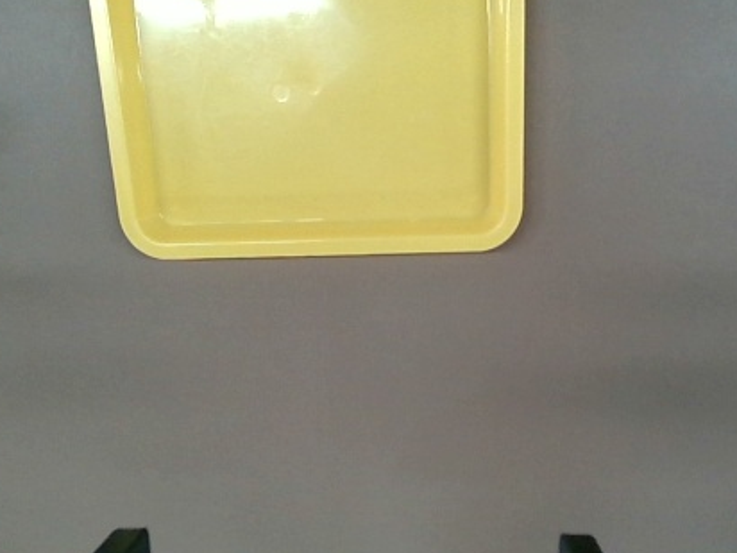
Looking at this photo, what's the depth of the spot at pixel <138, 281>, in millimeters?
around 632 millimeters
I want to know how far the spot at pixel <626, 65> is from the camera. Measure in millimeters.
around 548 millimeters
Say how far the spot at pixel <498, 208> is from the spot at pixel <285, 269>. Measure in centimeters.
around 19.2 centimeters
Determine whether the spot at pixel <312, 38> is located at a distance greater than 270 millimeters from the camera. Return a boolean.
true
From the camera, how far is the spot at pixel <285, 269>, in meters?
around 0.615 meters
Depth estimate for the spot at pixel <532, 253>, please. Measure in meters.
around 0.590 meters
